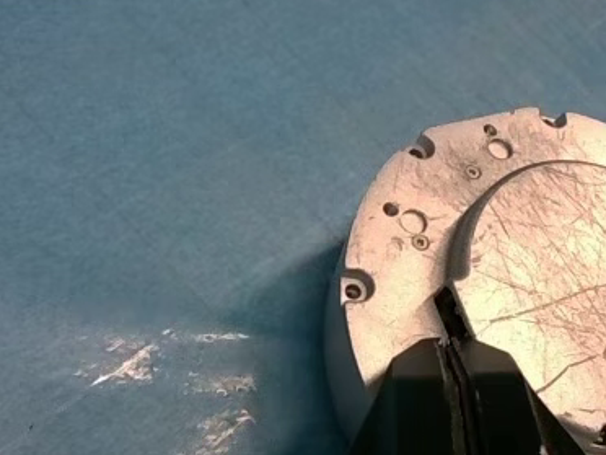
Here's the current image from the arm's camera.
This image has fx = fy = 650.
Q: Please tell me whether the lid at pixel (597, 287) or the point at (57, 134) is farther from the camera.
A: the point at (57, 134)
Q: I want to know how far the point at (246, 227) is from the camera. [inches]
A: 5.8 inches
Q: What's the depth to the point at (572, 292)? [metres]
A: 0.105 metres
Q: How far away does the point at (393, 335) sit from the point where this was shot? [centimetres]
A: 10.1 centimetres
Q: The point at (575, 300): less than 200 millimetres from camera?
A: yes
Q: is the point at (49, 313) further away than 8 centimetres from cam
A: yes
